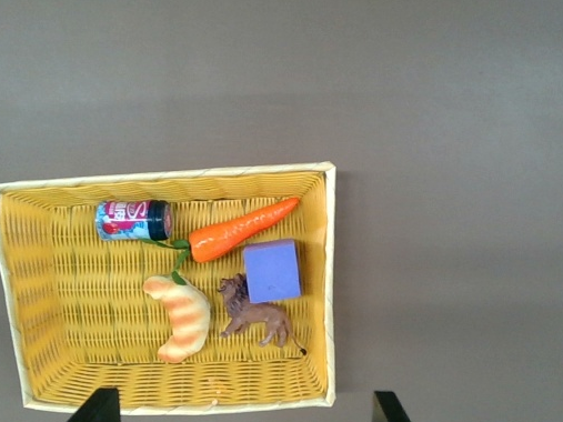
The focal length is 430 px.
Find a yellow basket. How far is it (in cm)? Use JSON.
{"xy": [88, 330], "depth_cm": 57.2}
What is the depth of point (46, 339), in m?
0.55
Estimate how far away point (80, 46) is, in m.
0.51
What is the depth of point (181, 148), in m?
0.53
